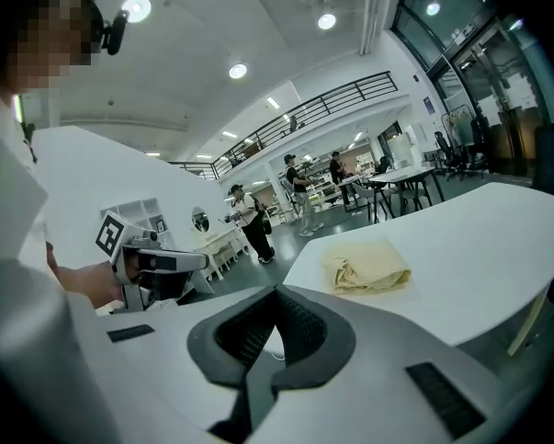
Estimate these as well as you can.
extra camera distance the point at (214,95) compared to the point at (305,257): 3.32 metres
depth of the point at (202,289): 2.23 metres
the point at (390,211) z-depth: 1.82 metres
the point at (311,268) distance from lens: 0.52 metres
